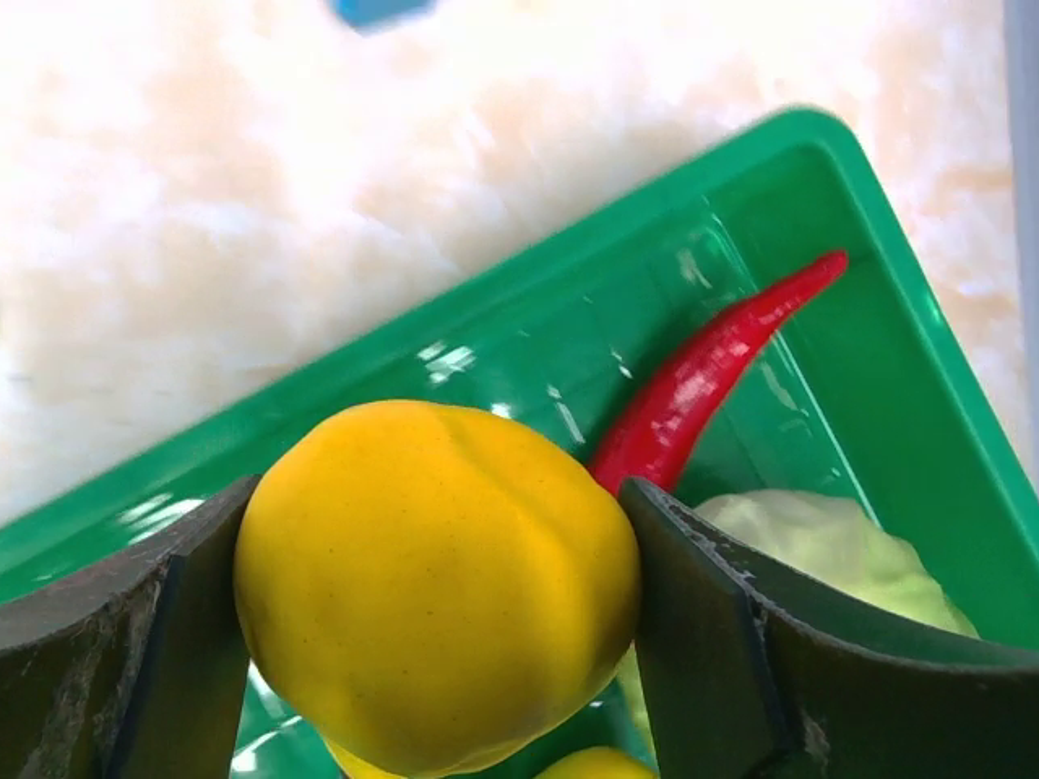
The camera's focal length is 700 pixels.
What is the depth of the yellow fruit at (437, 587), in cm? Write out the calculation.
True size ≈ 5.9 cm
Opposite edges: (302, 440), (560, 721)
Size in pixels = √((560 - 302)² + (721 - 440)²) = 381 px
Distance = focal length × true size / size in pixels = 700 × 5.9 / 381 = 10.8 cm
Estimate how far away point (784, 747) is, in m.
0.074
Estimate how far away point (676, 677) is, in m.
0.109
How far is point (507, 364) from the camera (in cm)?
25.1
